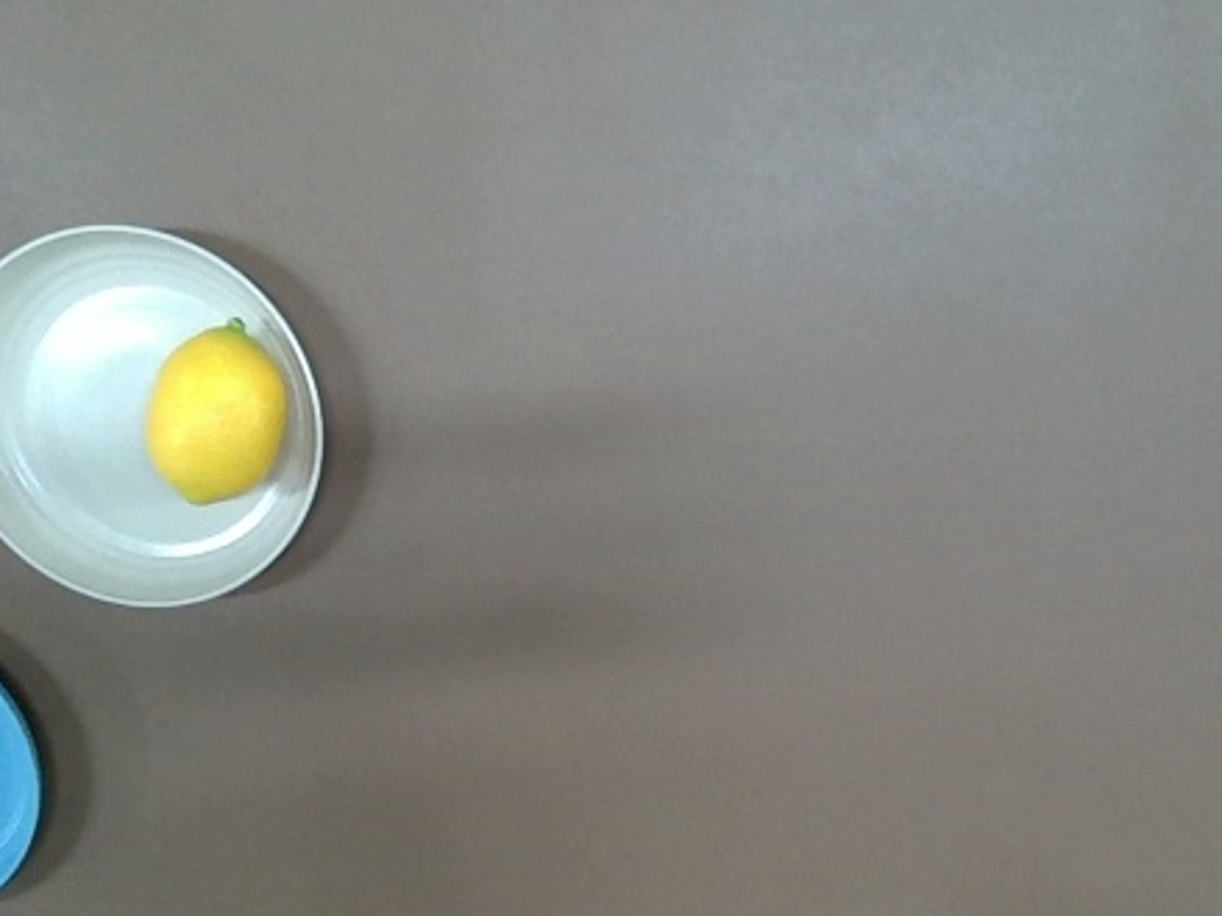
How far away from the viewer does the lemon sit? 513 mm.
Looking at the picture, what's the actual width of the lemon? 76 mm.
